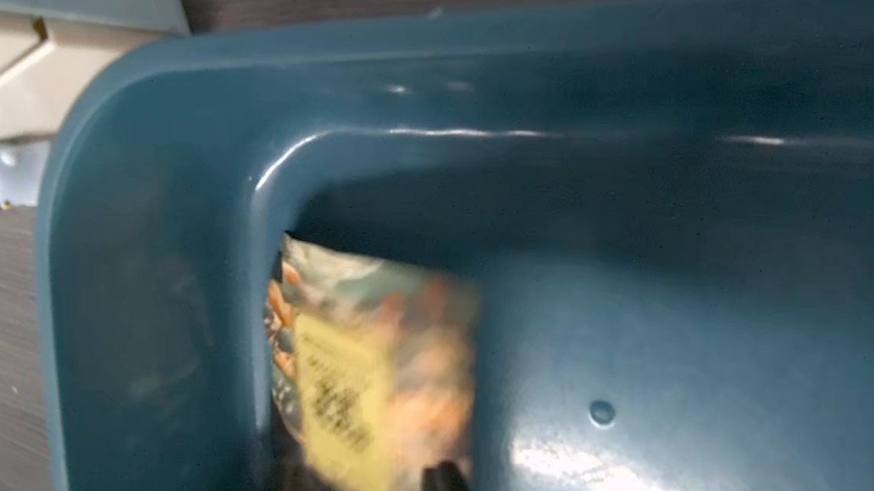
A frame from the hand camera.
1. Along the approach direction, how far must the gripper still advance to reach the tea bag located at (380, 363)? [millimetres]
Approx. 23 mm.
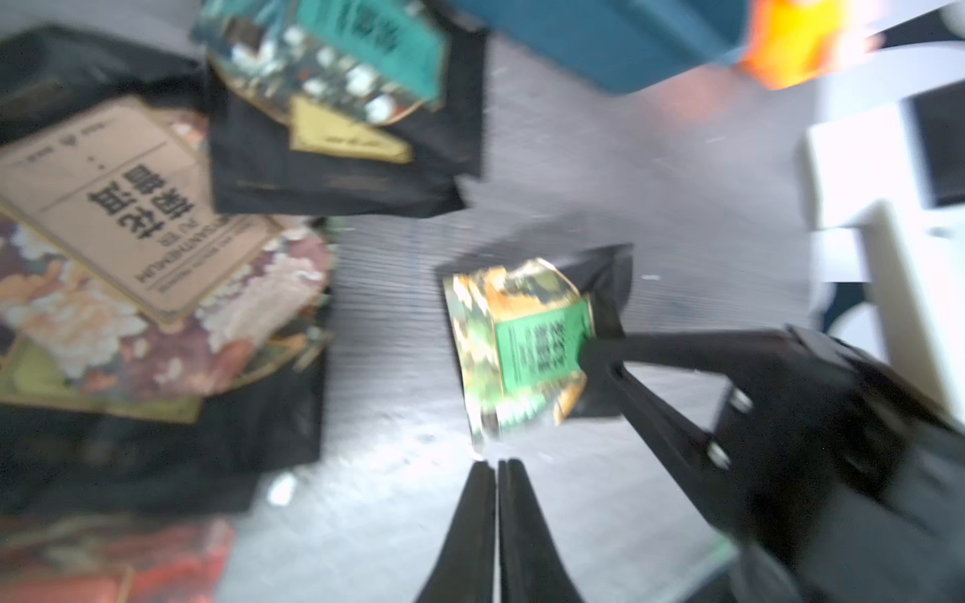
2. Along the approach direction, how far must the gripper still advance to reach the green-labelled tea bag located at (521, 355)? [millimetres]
Approx. 66 mm.
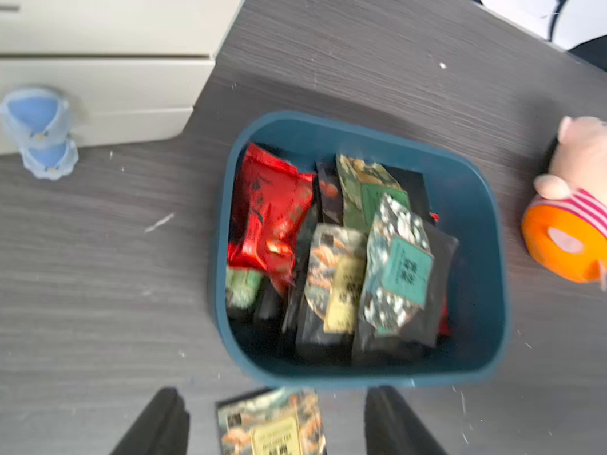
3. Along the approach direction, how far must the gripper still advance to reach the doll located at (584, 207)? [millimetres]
Approx. 281 mm.
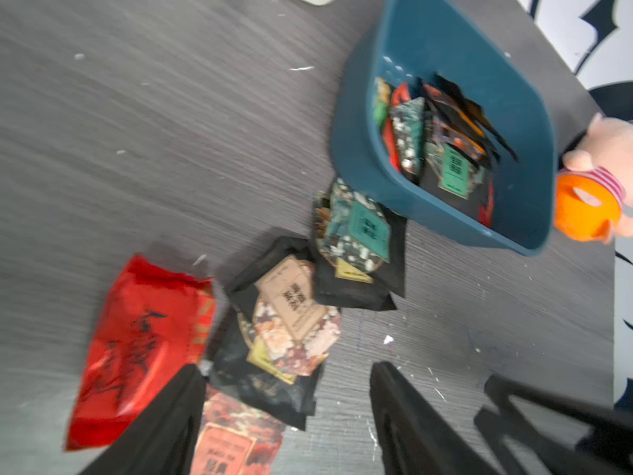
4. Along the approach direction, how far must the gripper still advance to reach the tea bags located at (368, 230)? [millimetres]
Approx. 138 mm.
